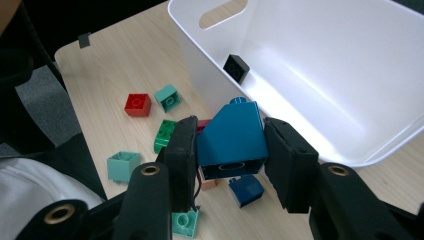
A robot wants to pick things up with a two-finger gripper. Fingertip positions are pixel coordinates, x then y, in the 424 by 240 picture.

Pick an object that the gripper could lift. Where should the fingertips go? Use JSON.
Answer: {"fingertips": [[127, 123], [151, 93]]}

